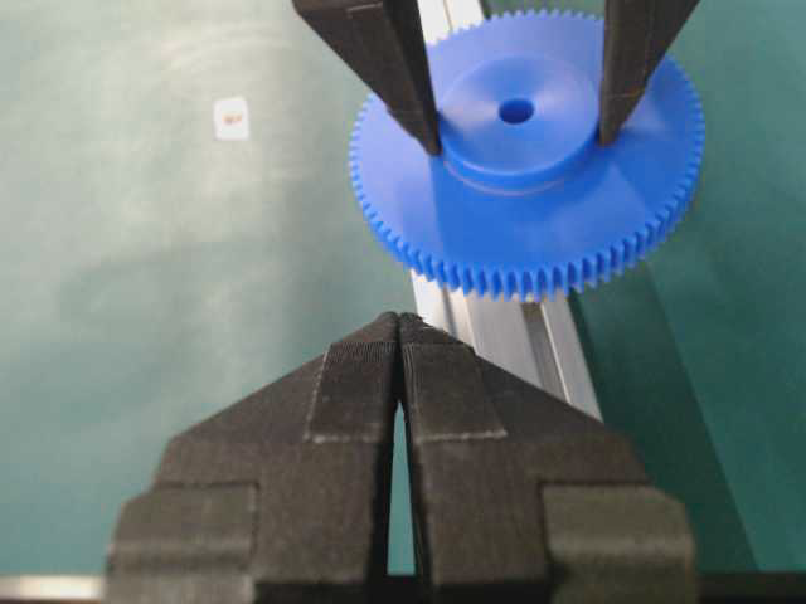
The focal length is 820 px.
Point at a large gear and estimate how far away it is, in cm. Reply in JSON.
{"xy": [530, 210], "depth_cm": 20.5}
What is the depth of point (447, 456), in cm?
9.3
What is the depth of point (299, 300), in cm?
36.8
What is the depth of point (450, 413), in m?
0.104
